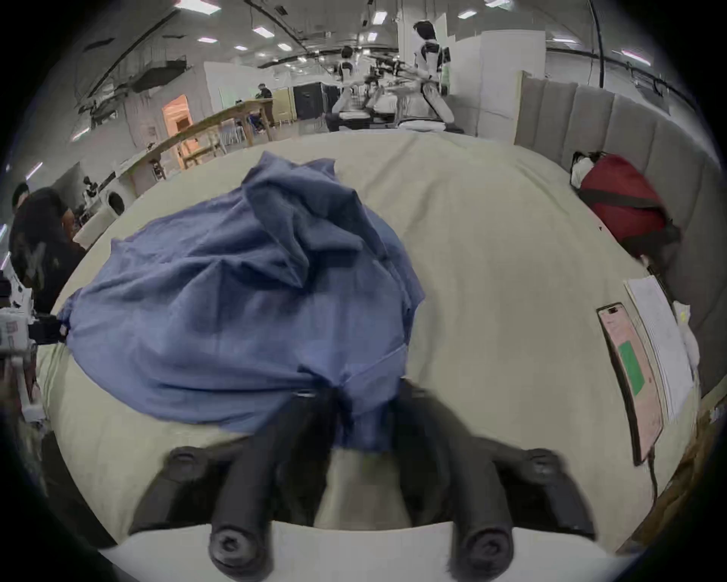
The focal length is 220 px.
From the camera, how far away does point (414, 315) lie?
0.422ft

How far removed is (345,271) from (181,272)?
14.2 cm

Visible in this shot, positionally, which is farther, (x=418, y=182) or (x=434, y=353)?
(x=418, y=182)

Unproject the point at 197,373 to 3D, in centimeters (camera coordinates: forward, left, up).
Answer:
(9.4, 9.6, -4.7)

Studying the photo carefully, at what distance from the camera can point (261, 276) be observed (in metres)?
0.138

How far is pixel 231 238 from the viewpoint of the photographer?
15.8 centimetres

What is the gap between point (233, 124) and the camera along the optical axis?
4117 millimetres

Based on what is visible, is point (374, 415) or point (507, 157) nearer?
point (374, 415)

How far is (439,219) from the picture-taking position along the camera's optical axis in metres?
0.215

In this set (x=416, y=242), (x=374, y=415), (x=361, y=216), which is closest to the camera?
(x=374, y=415)

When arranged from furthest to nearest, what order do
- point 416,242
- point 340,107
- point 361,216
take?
1. point 340,107
2. point 416,242
3. point 361,216

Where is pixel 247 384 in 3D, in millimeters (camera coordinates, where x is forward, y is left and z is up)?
(94, 60, -48)

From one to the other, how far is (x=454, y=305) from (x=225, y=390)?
15.5cm

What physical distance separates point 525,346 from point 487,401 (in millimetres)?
51

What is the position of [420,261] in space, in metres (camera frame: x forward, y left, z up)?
(0.173, -0.047, 0.025)

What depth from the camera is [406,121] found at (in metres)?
1.799

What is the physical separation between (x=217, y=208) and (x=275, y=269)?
0.563ft

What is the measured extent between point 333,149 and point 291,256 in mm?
457

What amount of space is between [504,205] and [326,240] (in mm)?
257

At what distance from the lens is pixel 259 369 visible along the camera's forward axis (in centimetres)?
9.7

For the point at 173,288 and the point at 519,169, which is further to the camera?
the point at 519,169

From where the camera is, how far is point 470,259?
0.570 feet

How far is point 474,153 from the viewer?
0.434m
